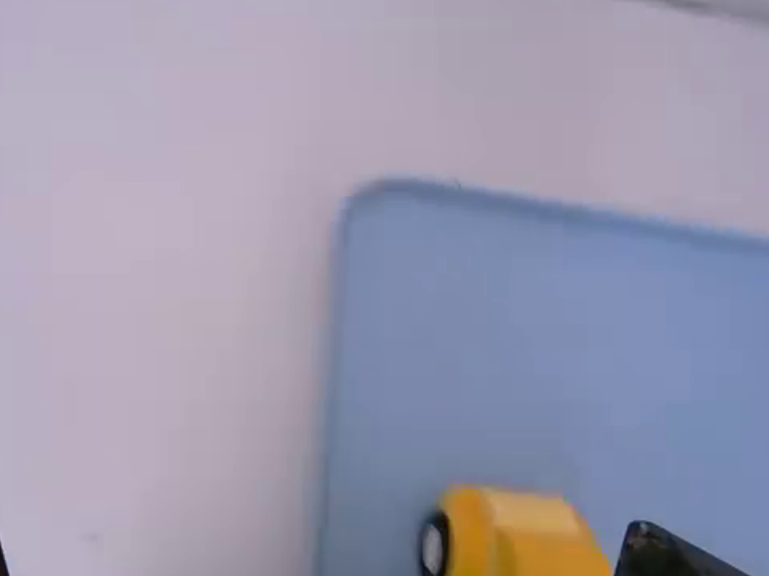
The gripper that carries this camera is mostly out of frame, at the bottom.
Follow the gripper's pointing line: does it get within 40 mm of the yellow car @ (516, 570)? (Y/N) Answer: N
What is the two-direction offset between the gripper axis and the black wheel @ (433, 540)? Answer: 4.6 cm right and 10.4 cm down
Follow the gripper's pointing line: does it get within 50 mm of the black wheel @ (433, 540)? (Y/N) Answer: N
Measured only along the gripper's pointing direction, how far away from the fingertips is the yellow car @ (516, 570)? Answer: 7.3 cm
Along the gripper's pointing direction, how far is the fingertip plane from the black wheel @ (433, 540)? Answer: 11.1 cm
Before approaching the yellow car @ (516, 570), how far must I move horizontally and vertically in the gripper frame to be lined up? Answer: 6.3 cm right and 8.0 cm down
